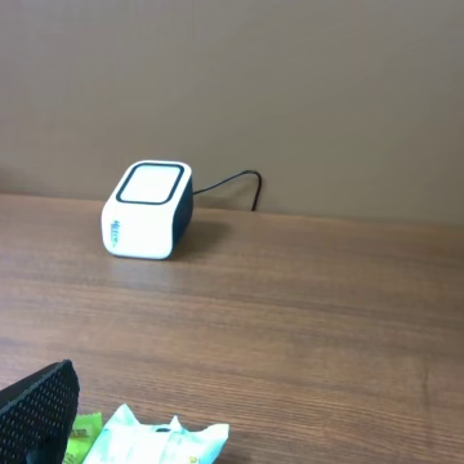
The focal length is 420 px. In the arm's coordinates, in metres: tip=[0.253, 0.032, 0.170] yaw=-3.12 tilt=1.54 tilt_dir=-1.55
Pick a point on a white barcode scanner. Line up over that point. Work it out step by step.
White barcode scanner: pixel (148, 206)
Where the gripper would land: below the picture
Error right in the picture ≈ -0.152 m
Error up in the picture ≈ 0.382 m
Picture right, in the arm's axes = (cos(yaw), sin(yaw)) = (cos(-3.12), sin(-3.12)) = (-1.000, -0.022)
Picture up, in the arm's axes = (-sin(yaw), cos(yaw)) = (0.022, -1.000)
Move = error right · picture right + error up · picture up = -0.152 · (-1.000, -0.022) + 0.382 · (0.022, -1.000) = (0.160, -0.379) m
Goal = tip + move = (0.253, 0.032) + (0.160, -0.379) = (0.413, -0.347) m
Distance to move = √(0.160² + (-0.379)²) = 0.411 m
Lined up before moving (within 0.02 m)? 0.411 ≥ 0.02, so no
